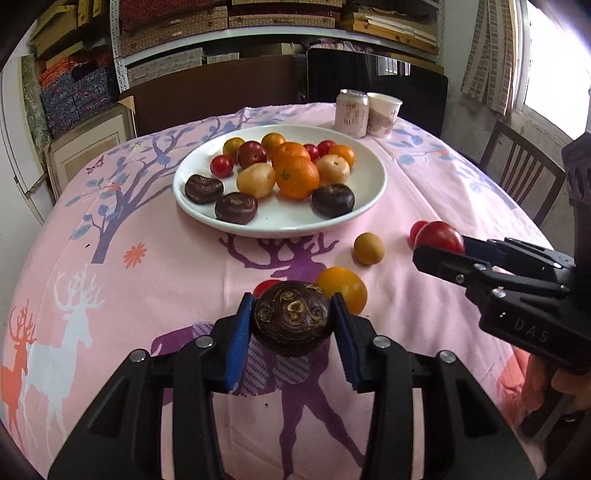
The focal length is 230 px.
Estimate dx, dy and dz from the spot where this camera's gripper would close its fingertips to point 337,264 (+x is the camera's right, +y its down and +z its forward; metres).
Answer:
(0.039, -0.017, 0.063)

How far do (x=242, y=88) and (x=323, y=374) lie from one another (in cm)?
114.1

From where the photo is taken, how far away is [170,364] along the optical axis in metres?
0.069

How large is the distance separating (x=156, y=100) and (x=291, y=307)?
3.839ft

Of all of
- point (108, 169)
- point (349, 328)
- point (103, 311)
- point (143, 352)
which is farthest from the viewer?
point (108, 169)

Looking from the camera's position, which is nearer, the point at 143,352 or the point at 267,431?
the point at 143,352

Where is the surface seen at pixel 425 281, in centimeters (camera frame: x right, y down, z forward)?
(12.3, 3.5, 18.2)

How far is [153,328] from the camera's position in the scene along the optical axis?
15.0 centimetres

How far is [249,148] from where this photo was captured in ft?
0.864

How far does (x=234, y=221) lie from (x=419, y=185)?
0.843 ft

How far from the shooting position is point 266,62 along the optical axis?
81.7 cm

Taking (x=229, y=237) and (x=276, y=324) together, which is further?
(x=229, y=237)

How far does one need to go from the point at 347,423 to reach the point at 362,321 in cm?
8.3

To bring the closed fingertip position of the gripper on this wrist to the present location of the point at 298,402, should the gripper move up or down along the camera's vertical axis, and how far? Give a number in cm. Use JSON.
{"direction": "down", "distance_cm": 6.8}

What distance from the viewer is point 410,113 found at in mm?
1050

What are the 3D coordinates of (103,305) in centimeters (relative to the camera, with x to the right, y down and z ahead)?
(-18.0, 5.9, 15.6)

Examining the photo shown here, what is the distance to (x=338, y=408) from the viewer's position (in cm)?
11.7

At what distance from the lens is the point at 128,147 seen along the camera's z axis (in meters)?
0.396

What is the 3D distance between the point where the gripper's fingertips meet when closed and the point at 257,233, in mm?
70

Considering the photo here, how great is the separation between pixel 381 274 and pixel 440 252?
74mm

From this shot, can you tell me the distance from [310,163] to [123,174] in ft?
1.134

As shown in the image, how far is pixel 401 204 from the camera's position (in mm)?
255

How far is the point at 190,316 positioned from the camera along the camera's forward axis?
16.0cm

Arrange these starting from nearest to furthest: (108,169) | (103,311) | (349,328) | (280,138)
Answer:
1. (349,328)
2. (103,311)
3. (280,138)
4. (108,169)

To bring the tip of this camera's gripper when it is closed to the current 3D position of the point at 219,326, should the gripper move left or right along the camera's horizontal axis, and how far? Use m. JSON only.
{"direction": "left", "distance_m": 0.031}

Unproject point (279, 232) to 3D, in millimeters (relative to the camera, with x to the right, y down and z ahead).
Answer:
(-10, -9, 174)

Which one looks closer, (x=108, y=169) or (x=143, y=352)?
(x=143, y=352)
